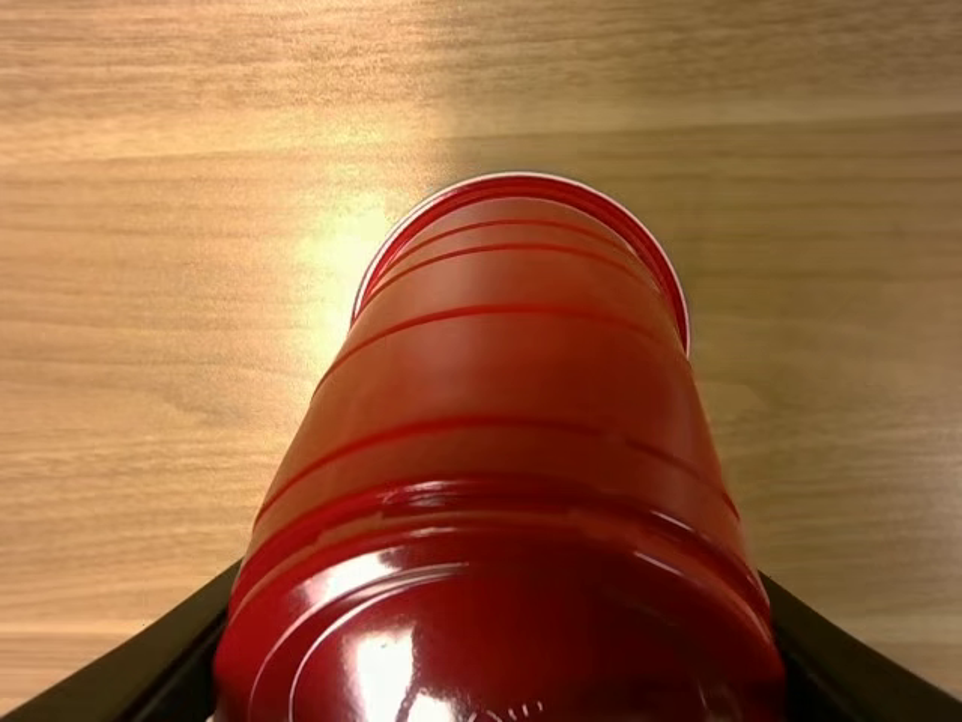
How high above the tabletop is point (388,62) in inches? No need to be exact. ~0in
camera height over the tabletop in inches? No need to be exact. ~6in
